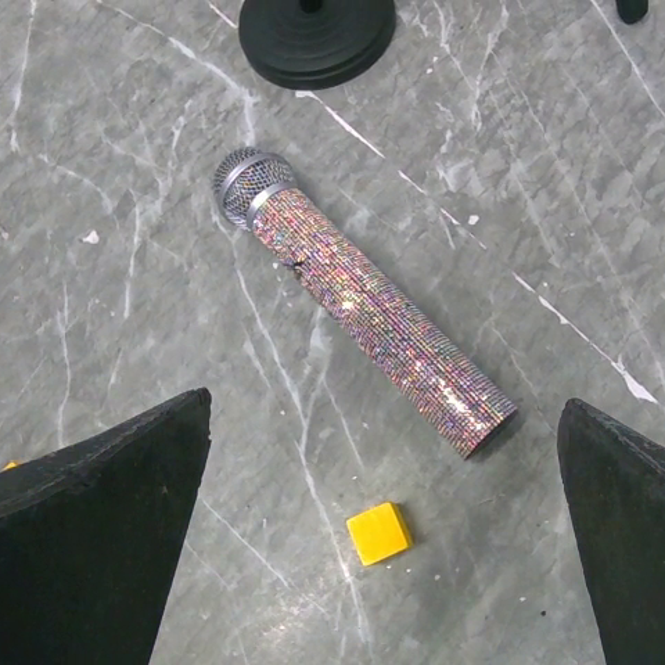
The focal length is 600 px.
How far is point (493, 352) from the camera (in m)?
0.345
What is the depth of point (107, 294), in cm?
39.1
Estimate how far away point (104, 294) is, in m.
0.391
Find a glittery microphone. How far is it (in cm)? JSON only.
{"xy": [463, 405], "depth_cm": 30.1}
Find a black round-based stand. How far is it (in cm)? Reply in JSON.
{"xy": [312, 40], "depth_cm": 41.3}
